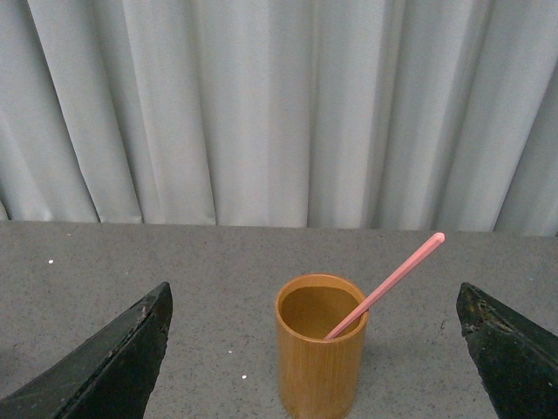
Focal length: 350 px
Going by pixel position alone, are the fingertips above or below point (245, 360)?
Above.
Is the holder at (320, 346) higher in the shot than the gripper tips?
No.
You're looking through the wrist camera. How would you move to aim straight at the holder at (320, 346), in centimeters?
Right by 2.4 cm and down by 16.2 cm.
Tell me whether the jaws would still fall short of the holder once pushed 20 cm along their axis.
No.
